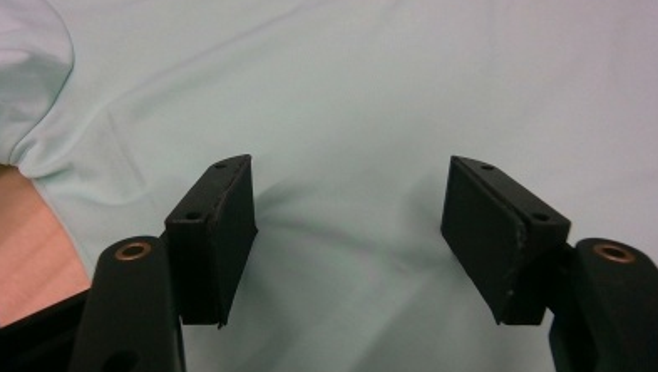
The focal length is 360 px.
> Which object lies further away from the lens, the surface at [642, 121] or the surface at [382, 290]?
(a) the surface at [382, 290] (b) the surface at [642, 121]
(b)
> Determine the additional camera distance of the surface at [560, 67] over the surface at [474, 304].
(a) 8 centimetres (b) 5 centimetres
(b)
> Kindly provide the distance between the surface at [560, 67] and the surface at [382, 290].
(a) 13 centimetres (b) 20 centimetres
(a)
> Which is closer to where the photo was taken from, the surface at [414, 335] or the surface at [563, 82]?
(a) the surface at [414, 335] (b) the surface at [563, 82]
(a)
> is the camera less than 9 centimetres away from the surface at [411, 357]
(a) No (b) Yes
(a)
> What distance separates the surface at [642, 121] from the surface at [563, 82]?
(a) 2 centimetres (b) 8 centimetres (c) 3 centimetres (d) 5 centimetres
(c)
